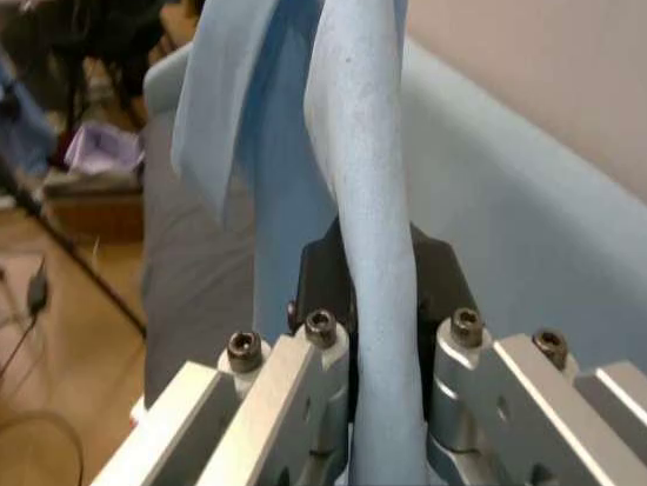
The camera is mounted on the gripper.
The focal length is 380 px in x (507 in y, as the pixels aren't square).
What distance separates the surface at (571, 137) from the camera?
Close to 64.2 centimeters.
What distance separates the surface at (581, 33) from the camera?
Close to 59.6 centimeters.
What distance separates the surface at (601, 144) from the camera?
Close to 59.6 centimeters.
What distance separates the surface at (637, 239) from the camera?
Close to 46.9 centimeters.
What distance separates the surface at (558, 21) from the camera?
Close to 62.6 centimeters.
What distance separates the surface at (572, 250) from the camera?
Close to 52.8 centimeters.
